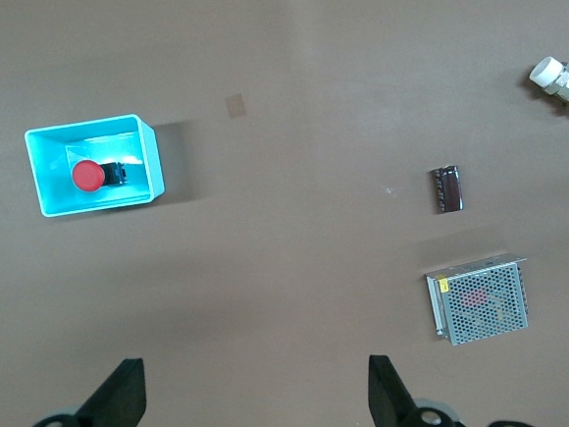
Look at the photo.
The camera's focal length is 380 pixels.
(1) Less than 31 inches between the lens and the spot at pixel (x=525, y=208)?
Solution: Yes
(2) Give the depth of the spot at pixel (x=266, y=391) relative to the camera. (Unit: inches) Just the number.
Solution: 22.6
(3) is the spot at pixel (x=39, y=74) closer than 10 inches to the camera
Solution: No
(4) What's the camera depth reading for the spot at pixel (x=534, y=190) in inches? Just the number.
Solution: 21.4
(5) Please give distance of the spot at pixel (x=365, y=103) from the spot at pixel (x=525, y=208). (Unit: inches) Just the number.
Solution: 10.9
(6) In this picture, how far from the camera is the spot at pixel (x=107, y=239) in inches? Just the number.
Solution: 21.5
